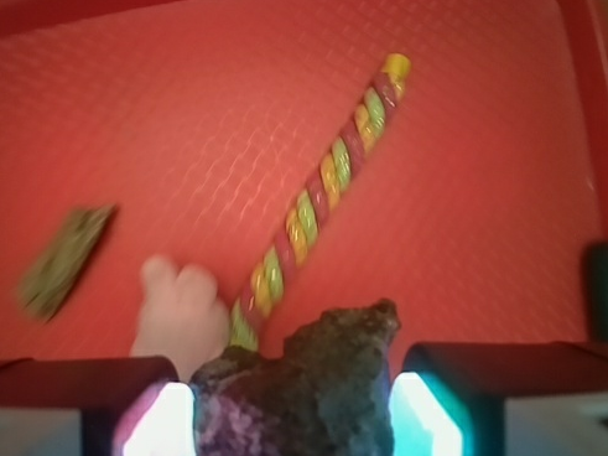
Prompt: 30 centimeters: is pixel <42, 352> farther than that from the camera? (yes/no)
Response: no

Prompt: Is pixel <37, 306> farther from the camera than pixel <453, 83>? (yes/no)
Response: no

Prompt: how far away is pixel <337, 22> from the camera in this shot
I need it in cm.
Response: 21.6 centimeters

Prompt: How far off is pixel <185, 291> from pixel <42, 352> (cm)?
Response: 8.8 centimeters

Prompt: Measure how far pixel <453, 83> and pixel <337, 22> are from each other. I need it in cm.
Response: 7.1 centimeters

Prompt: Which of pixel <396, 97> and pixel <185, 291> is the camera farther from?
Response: pixel <396, 97>

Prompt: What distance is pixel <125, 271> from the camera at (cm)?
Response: 19.9 centimeters

